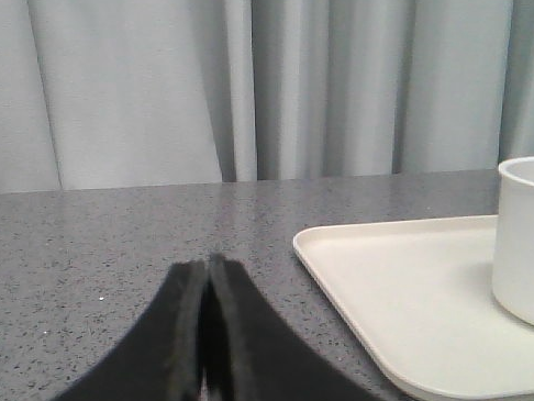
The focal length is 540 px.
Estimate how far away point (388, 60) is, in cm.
64.2
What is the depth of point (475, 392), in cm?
26.4
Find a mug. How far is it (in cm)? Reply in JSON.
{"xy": [530, 240], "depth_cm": 30.4}
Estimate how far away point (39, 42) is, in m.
0.601
